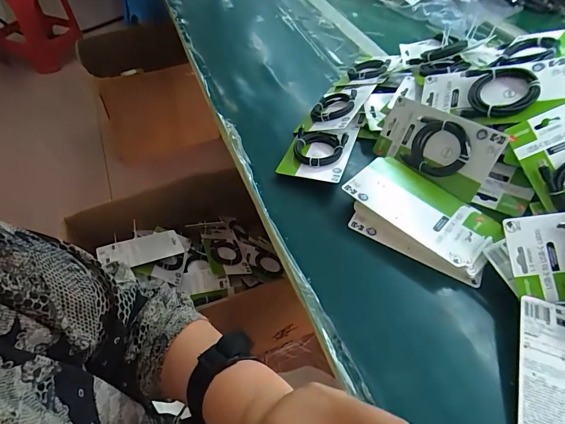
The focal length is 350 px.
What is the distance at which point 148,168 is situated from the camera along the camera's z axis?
5.403ft

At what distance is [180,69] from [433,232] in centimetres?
108.5

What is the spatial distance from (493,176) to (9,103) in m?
1.87

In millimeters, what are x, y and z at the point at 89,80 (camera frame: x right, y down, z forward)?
(-771, -524, 1357)

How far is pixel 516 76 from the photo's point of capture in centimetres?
51.5

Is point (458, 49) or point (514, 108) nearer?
point (514, 108)

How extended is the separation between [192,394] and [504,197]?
1.541 ft

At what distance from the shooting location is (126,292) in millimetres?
311

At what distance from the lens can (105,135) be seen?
5.079 feet

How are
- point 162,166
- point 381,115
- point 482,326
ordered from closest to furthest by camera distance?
1. point 482,326
2. point 381,115
3. point 162,166

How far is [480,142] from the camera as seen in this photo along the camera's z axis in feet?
1.61

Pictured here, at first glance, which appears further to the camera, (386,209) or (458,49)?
(458,49)

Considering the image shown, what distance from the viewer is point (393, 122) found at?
590 mm

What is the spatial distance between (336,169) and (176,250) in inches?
17.33

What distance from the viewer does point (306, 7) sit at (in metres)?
0.97

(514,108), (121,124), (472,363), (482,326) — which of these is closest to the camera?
(472,363)

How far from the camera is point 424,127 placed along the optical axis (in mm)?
546

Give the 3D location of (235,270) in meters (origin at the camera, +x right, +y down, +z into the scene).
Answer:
(-0.116, 0.143, 0.847)

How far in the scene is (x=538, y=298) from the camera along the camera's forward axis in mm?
415

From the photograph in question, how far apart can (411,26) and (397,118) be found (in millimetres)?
599

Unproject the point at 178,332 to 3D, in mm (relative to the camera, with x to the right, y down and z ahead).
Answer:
(-92, 106, 302)

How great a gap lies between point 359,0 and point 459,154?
0.99 metres

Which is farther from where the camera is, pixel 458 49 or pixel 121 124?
pixel 121 124
